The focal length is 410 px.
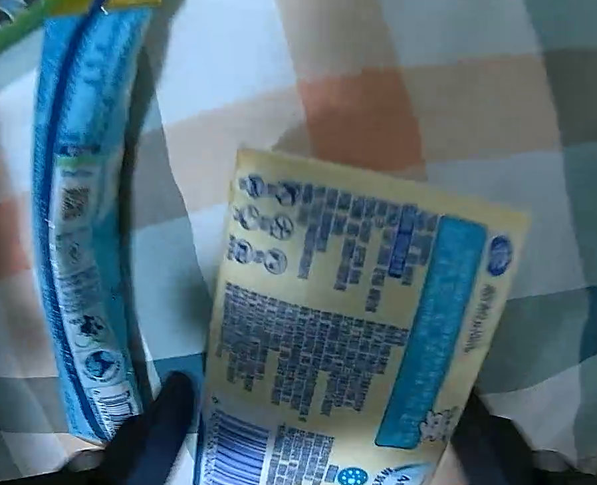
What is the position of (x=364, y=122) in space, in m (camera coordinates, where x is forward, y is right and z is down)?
(0.135, 0.022, -0.041)

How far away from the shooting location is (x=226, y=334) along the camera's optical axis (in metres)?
0.094

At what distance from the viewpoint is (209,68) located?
0.451ft

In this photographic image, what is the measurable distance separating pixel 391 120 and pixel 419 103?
0.012 meters

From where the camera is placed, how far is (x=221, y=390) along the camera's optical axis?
0.097m

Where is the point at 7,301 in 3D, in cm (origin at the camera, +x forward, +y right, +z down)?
(17.5, -15.4, 2.8)

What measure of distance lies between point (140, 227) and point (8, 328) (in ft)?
0.367

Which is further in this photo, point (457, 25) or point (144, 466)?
point (457, 25)

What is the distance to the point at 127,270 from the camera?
0.507 feet

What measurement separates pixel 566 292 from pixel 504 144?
0.063 m

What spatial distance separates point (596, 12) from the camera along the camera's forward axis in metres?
0.113

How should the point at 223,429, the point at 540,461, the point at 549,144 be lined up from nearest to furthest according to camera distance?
the point at 540,461
the point at 223,429
the point at 549,144

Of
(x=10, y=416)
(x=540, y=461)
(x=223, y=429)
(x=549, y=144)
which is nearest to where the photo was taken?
(x=540, y=461)

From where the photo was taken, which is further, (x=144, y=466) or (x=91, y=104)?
(x=91, y=104)

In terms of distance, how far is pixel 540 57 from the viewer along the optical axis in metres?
0.121

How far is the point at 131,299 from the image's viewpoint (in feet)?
0.512

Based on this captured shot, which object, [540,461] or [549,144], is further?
[549,144]

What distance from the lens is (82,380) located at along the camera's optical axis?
0.472 ft

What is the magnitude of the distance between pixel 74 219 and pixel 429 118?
130mm

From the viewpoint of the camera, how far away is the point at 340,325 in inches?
3.52

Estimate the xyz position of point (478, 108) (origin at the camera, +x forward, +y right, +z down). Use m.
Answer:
(0.128, 0.062, -0.048)

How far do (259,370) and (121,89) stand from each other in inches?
4.24

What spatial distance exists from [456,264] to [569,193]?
3.29 inches
